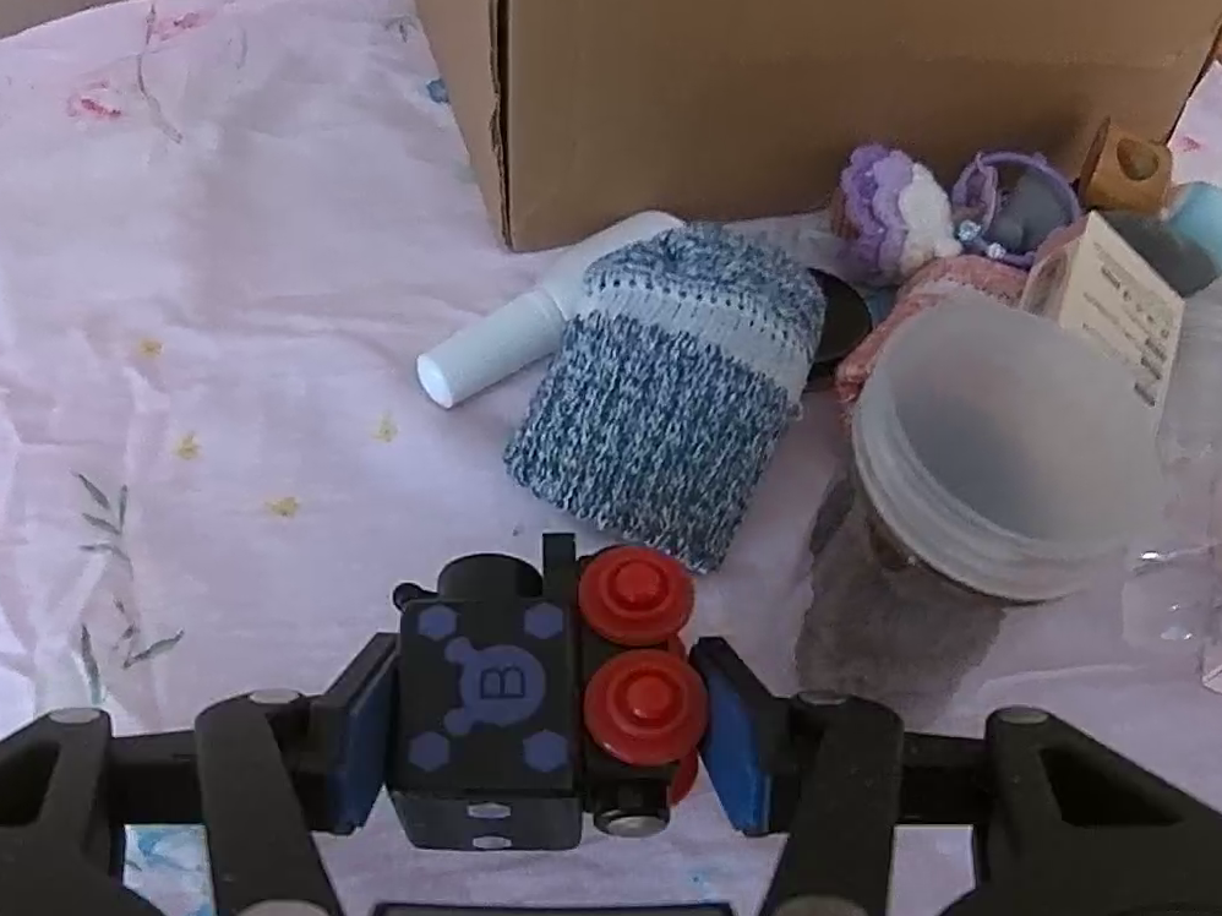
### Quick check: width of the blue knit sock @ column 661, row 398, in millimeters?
55 millimeters

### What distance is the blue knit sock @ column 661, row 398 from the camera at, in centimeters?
20 centimeters

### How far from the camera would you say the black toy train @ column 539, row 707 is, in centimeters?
12 centimeters

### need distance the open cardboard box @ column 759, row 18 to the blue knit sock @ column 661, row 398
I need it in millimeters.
114 millimeters

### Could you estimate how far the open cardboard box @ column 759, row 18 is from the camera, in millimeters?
227 millimeters

